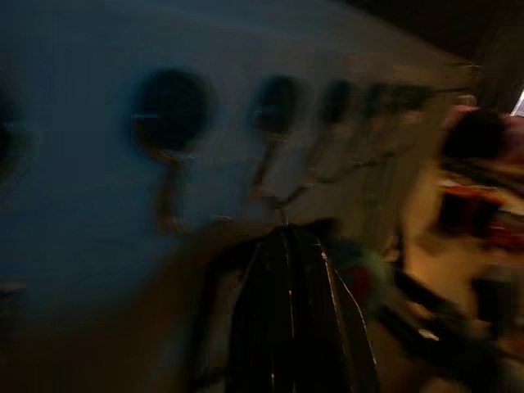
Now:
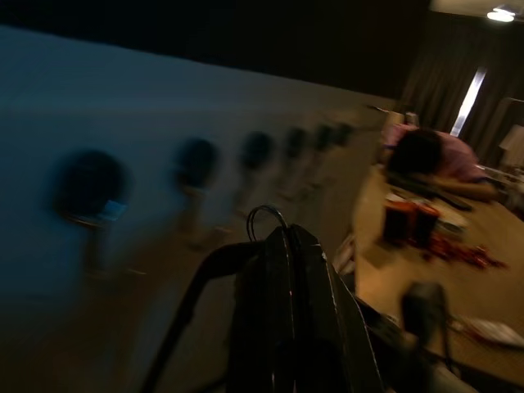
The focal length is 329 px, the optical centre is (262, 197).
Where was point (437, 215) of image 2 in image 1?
[499, 204]
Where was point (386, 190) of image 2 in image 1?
[440, 174]
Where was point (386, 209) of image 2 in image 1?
[443, 194]
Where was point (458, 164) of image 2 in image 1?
[522, 149]
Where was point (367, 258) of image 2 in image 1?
[419, 244]
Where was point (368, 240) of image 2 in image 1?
[420, 226]
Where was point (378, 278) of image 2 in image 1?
[432, 266]
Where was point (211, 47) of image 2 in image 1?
out of view
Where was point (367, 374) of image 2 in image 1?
on the gripper
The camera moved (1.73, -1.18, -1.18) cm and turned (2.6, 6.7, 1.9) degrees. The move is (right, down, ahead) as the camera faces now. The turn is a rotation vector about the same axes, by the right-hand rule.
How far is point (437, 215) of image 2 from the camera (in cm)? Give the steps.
Match in image 1: (499, 204)
Lens distortion: small
Without the rotation = (499, 204) rotated by (-2.6, -6.7, -1.9) degrees = (445, 211)
Parallax in x = 445 − 437 = 8 px, too small to triangulate
Depth by eye ≈ 71.7 cm
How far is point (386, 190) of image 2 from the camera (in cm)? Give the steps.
Match in image 1: (440, 174)
Lens distortion: small
Without the rotation = (440, 174) rotated by (-2.6, -6.7, -1.9) degrees = (392, 185)
Parallax in x = 392 − 386 = 6 px, too small to triangulate
Depth by eye ≈ 99.2 cm
